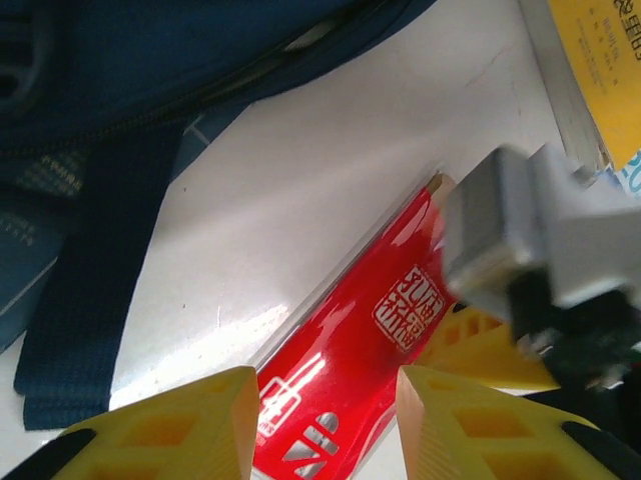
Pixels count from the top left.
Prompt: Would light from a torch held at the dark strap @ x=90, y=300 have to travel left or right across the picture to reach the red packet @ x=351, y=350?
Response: right

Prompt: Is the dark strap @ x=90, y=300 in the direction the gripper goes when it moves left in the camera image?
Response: yes

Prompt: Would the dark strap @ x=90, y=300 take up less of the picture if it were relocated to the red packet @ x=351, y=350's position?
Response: yes

